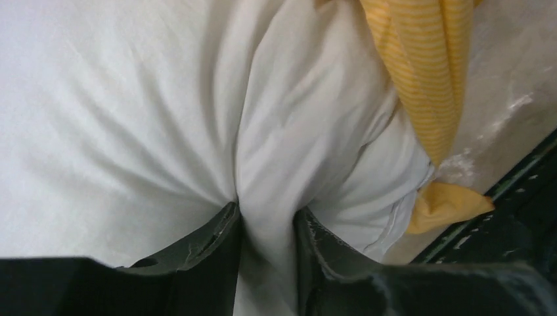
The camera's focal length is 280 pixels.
the spot at pixel (x=192, y=124)-the spot at pixel (x=503, y=222) closer to camera	the spot at pixel (x=192, y=124)
additional distance the spot at pixel (x=467, y=96) beyond the spot at pixel (x=398, y=181)	0.11 m
camera-to-spot at pixel (x=62, y=211) distance	0.15 m
estimated depth of the spot at pixel (x=353, y=257)	0.08 m
